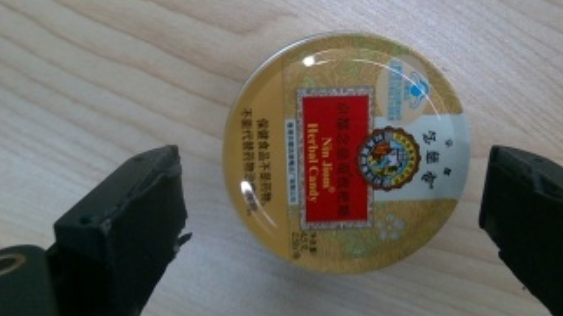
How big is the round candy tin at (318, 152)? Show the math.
Actual span ≈ 6.9 cm
Endpoints: (224, 152), (469, 152)
Span in pixels = 469 - 224 = 245 px
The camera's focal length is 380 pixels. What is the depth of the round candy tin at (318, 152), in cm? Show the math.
Depth = focal length × actual span / span in pixels = 380 × 6.9 / 245 = 10.7 cm
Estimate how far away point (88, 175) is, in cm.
13.3
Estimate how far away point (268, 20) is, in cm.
12.3
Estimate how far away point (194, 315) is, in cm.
14.5
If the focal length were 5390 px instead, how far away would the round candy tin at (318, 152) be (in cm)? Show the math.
Depth = focal length × actual span / span in pixels = 5390 × 6.9 / 245 = 151.8 cm
